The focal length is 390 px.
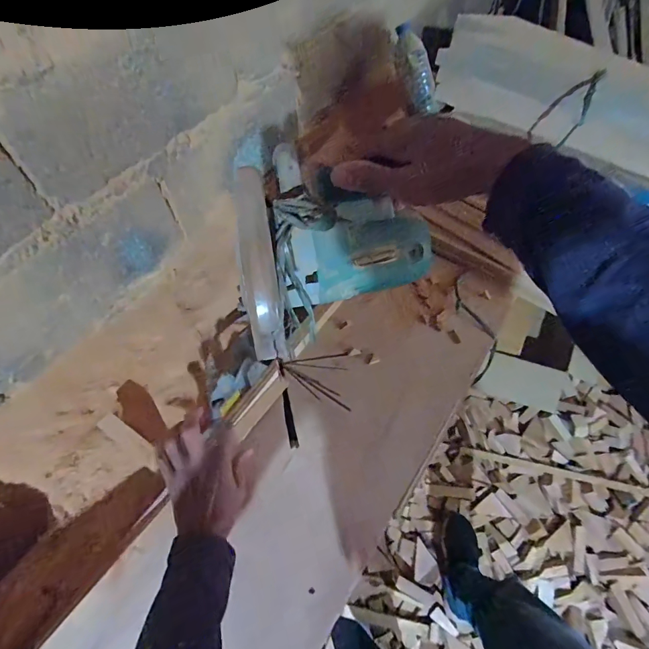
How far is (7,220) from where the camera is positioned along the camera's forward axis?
54.5 centimetres

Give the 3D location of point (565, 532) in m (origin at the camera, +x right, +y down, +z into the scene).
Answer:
(0.771, 0.666, 1.261)

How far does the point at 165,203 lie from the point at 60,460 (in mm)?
498

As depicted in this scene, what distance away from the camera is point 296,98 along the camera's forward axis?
2.992 ft

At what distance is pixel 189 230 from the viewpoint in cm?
85.4

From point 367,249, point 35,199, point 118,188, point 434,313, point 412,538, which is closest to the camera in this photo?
point 367,249

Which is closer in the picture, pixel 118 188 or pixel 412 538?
pixel 118 188

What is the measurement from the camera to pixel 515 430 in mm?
1370

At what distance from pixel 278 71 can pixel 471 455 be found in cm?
126.3

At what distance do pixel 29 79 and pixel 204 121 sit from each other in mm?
301

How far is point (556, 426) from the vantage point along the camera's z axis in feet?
4.41

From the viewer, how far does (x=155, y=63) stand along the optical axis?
602 mm

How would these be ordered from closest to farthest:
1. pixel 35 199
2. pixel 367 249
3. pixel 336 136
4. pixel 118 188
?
1. pixel 367 249
2. pixel 35 199
3. pixel 118 188
4. pixel 336 136

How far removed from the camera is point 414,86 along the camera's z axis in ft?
2.84

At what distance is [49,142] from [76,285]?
0.24 meters

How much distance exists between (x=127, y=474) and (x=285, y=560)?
11.63 inches

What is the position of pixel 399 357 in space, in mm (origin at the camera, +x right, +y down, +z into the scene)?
(140, 61, 734)

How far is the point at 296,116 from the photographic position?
940 mm

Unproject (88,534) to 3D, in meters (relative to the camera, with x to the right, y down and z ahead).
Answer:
(-0.383, 0.342, 0.640)

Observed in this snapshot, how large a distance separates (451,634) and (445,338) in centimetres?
99.0

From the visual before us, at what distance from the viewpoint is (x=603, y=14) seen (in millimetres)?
1782

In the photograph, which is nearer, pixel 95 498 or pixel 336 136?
pixel 95 498
